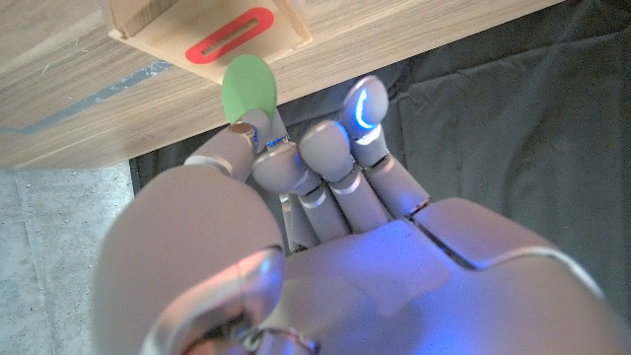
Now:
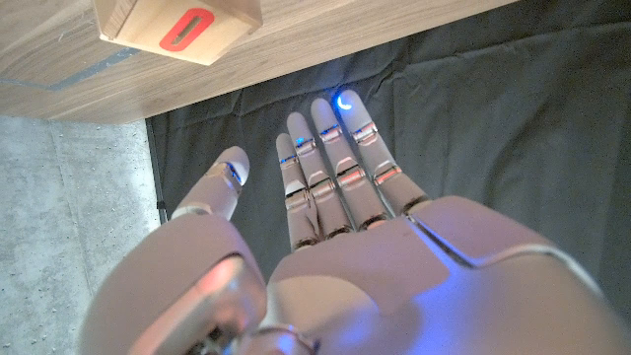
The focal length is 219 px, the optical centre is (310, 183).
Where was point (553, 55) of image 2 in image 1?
[546, 68]
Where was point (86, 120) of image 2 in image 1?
[59, 166]
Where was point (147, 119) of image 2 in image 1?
[131, 160]
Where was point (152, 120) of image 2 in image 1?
[137, 161]
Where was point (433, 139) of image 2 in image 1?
[444, 154]
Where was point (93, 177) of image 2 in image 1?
[66, 230]
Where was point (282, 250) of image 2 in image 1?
hidden
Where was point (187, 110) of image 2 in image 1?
[180, 146]
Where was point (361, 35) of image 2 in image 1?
[368, 58]
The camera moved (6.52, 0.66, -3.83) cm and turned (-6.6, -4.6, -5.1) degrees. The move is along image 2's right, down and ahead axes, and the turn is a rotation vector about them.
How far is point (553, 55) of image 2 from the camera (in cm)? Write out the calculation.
Same point in image 1: (546, 68)
Lens distortion: small, but non-square pixels can throw off triangulation
Depth ≈ 40.8 cm
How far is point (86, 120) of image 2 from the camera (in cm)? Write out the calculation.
Same point in image 1: (59, 166)
Lens distortion: small
Corrected for the turn = (59, 166) rotated by (6.6, 4.6, 5.1) degrees = (95, 122)
Shift in x = 95 - 86 = 9 px, too small to triangulate
Depth ≈ 63.8 cm
